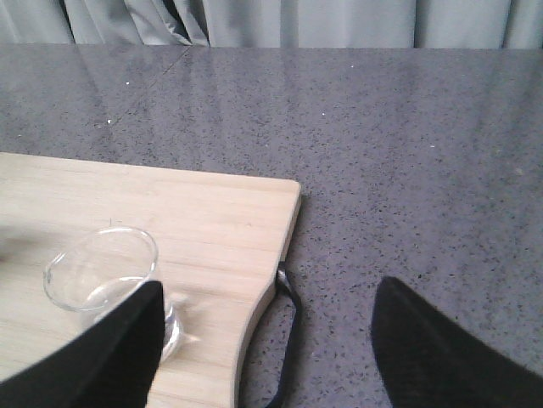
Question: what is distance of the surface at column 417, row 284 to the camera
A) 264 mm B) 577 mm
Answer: A) 264 mm

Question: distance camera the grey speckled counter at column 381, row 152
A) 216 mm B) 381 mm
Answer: B) 381 mm

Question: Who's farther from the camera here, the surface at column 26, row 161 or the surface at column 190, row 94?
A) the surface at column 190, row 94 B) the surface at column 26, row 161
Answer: A) the surface at column 190, row 94

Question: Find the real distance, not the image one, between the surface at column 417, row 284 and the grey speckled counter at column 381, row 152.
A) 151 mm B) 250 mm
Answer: A) 151 mm

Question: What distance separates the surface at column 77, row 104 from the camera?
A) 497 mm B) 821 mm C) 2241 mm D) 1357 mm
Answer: A) 497 mm

